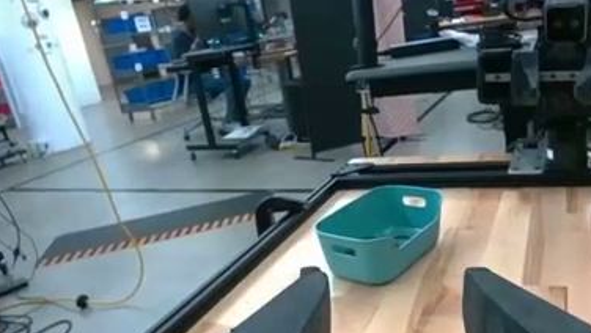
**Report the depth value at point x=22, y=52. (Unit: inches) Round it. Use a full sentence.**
From the viewpoint of this photo, point x=22, y=52 is 229 in away.

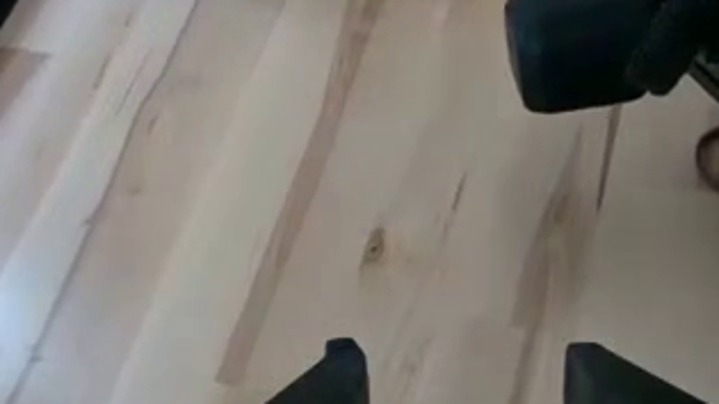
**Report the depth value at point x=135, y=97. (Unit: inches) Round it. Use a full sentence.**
From the viewpoint of this photo, point x=135, y=97 is 15 in away.

